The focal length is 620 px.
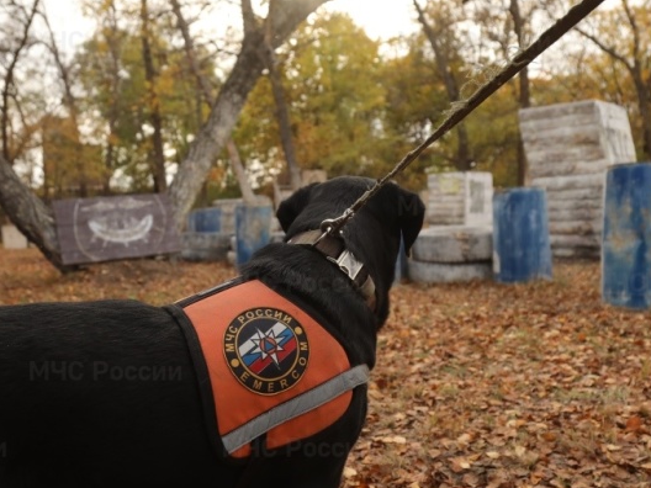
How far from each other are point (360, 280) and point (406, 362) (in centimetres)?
455

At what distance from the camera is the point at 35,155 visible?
38.2 meters

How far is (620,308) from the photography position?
8.60 metres

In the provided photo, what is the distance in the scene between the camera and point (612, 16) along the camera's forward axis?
76.5 feet

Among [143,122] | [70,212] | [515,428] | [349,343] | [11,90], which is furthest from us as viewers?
[143,122]

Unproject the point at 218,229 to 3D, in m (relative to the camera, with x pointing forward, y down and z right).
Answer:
(22.11, -0.51, -3.82)

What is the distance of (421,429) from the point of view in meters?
4.80

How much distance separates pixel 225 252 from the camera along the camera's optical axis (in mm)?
18135

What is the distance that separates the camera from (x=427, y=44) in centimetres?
3556

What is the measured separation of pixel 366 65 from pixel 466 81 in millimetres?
37979

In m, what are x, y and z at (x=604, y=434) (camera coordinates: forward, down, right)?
(4.43, 1.37, 2.02)

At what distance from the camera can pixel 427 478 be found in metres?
3.96

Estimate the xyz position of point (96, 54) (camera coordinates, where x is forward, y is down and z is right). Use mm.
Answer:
(35752, -10980, -13262)

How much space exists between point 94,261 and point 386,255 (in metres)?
12.3

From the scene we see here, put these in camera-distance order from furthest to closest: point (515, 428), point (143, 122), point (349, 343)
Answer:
1. point (143, 122)
2. point (515, 428)
3. point (349, 343)

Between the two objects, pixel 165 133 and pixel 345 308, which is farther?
pixel 165 133

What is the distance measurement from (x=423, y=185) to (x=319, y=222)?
3938 centimetres

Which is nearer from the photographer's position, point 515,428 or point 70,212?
point 515,428

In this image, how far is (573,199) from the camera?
14.3 meters

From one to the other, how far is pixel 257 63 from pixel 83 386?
42.9ft

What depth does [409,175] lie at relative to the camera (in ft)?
133

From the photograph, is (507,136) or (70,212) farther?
(507,136)

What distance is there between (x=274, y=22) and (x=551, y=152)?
7.20 metres
